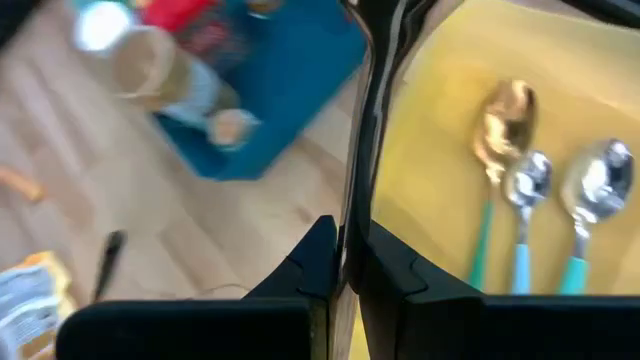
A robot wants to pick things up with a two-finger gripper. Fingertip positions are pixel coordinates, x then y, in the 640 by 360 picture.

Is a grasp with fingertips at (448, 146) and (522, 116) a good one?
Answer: No

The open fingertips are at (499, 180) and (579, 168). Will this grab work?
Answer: No

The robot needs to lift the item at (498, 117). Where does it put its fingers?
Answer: [[469, 152], [544, 134]]

